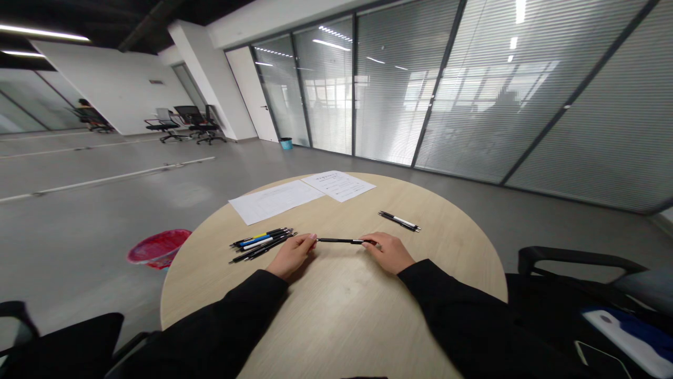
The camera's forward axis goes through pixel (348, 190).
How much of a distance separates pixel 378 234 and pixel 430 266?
0.135 m

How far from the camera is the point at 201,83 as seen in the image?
147.60 inches

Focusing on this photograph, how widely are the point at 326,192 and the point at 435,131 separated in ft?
12.898

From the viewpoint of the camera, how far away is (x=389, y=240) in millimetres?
361

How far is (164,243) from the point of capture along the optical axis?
1.121 meters

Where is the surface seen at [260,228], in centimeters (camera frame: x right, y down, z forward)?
(-26.8, 15.4, 51.2)

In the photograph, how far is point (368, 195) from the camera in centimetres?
68.4

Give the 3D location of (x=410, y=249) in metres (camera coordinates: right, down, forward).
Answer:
(0.161, 0.205, 0.440)

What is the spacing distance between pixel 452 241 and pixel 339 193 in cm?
42.9

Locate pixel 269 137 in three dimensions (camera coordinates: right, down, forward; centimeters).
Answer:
(-211.6, -187.4, 450.5)

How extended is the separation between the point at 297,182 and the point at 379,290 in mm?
626

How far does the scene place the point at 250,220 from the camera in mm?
537

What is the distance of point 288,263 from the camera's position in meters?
0.332

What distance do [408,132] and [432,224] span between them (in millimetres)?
5519

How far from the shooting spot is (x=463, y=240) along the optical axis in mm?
462

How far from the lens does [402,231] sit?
0.494 meters

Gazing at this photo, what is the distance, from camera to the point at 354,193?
27.16 inches
